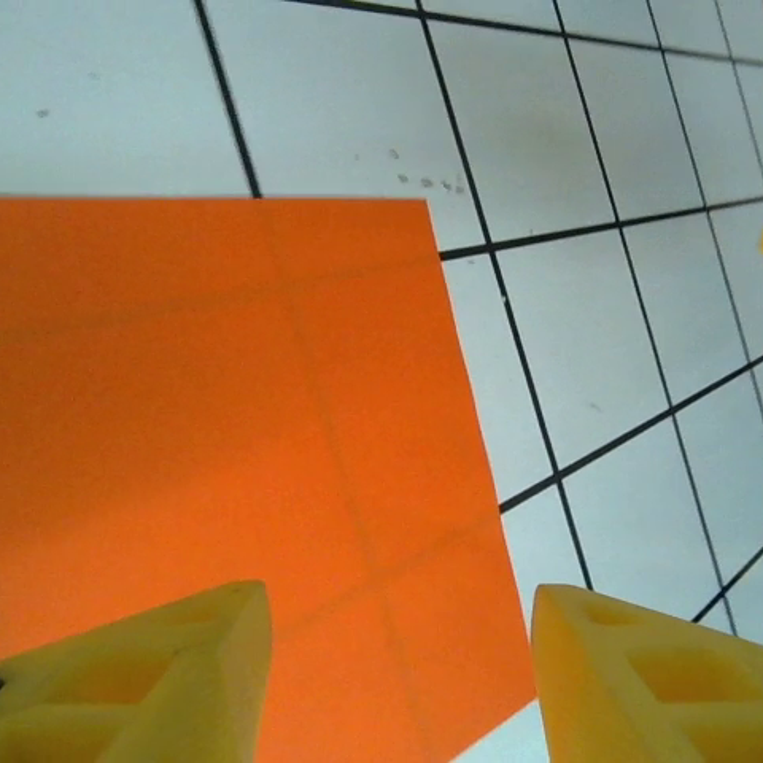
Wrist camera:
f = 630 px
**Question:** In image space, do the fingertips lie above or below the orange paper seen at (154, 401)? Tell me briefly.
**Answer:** In the image, the fingertips are below the orange paper seen at (154, 401).

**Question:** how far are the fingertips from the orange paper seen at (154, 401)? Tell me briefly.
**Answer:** Roughly 11 cm.

